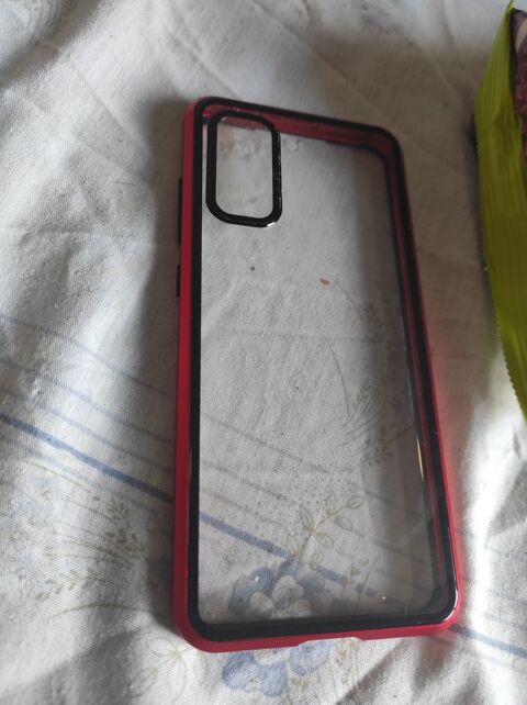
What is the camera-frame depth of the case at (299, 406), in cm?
15.1
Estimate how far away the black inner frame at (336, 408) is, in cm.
15.1
